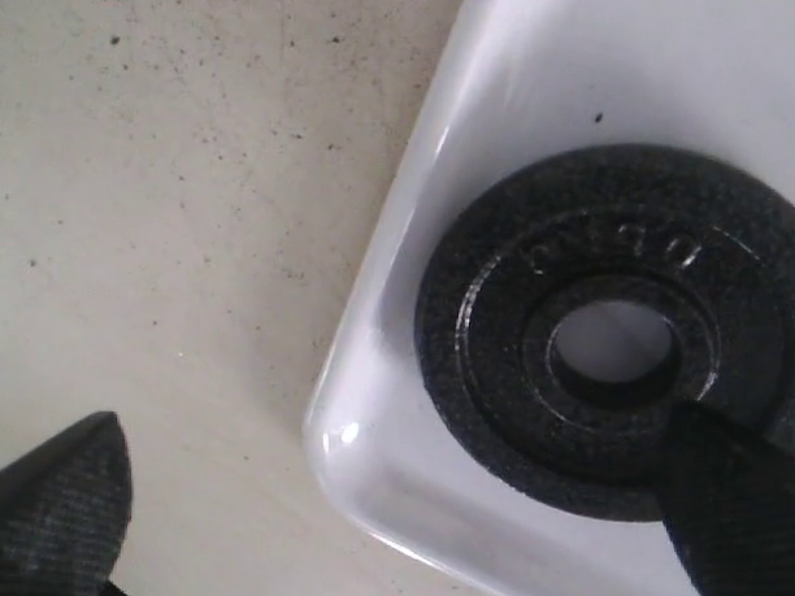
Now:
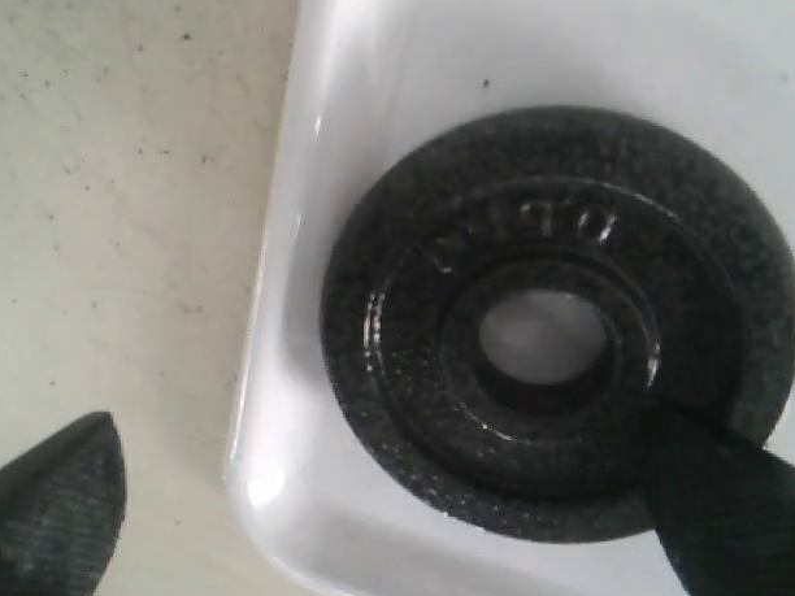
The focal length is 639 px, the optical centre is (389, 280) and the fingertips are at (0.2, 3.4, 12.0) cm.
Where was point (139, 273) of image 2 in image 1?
[253, 237]
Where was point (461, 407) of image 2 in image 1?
[533, 391]
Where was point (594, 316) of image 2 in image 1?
[666, 329]
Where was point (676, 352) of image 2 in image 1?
[733, 368]
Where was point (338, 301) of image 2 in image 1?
[439, 288]
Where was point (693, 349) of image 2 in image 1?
[748, 368]
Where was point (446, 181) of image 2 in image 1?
[557, 197]
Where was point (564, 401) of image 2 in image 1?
[625, 399]
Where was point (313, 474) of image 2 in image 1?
[380, 432]
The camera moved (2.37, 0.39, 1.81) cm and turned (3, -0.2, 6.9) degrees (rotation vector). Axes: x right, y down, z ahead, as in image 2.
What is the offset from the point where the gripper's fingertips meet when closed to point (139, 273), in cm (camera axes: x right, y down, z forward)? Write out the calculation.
In image 1: (253, 237)
Lens distortion: small
Without the rotation = (253, 237) rotated by (-3, 0.2, -6.9) degrees = (253, 287)
Shift in x = 253 - 139 = 114 px
Pixels from centre = 253 - 389 = -136 px
Depth = (focal length * move right - pixels from centre * move ahead) / shift = (639 * 2.37 - (-136) * 1.81) / 114 = (1514.43 - (-246.16)) / 114 = 1760.59 / 114 = 15.4 cm
Right of the camera = (x - centre x) * depth / focal length = (139 - 389) * 15.4 / 639 = -6.0 cm
Down from the camera = (y - centre y) * depth / focal length = (273 - 280) * 15.4 / 639 = -0.2 cm
Offset = (right, down, depth) - fingertips = (-6.0, -0.2, 15.4) - (0.2, 3.4, 12.0) = (-6.2, -3.6, 3.4) cm
Between the fingers? no
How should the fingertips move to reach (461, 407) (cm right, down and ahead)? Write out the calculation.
In image 1: (533, 391)
Lens distortion: small
Without the rotation = (533, 391) rotated by (-3, 0.2, -6.9) degrees = (551, 407)
Shift in x = 551 - 461 = 90 px
Pixels from centre = 551 - 389 = 162 px
Depth = (focal length * move right - pixels from centre * move ahead) / shift = (639 * 2.37 - 162 * 1.81) / 90 = (1514.43 - 293.22) / 90 = 1221.21 / 90 = 13.6 cm
Right of the camera = (x - centre x) * depth / focal length = (461 - 389) * 13.6 / 639 = 1.5 cm
Down from the camera = (y - centre y) * depth / focal length = (407 - 280) * 13.6 / 639 = 2.7 cm
Offset = (right, down, depth) - fingertips = (1.5, 2.7, 13.6) - (0.2, 3.4, 12.0) = (1.3, -0.7, 1.6) cm
Between the fingers? no
